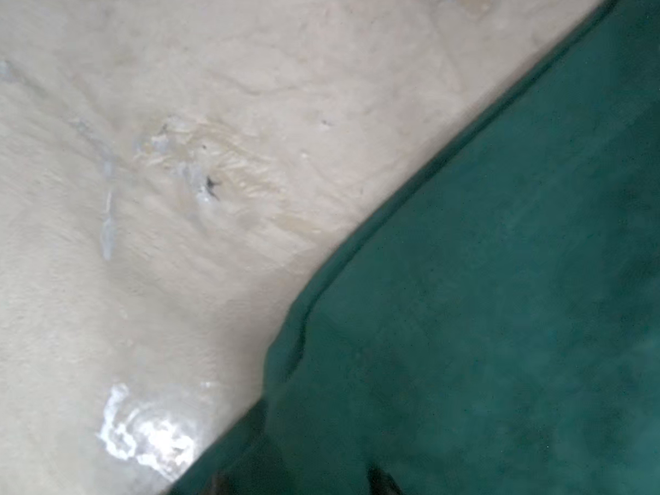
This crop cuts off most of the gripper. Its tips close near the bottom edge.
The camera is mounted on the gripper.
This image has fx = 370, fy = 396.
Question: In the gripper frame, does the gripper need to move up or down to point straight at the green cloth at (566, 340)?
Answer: up

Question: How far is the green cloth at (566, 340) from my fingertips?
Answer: roughly 7.7cm

